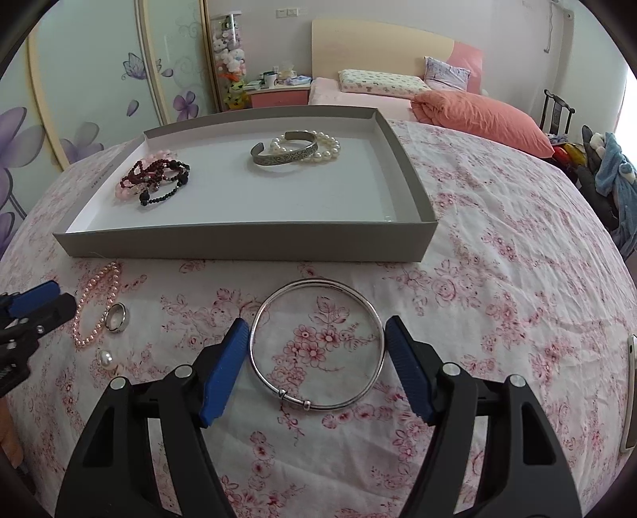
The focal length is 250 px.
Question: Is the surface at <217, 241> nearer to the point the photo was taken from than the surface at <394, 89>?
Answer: yes

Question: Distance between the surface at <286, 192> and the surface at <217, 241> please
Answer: about 3.1 inches

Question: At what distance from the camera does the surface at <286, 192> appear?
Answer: about 7.5 inches

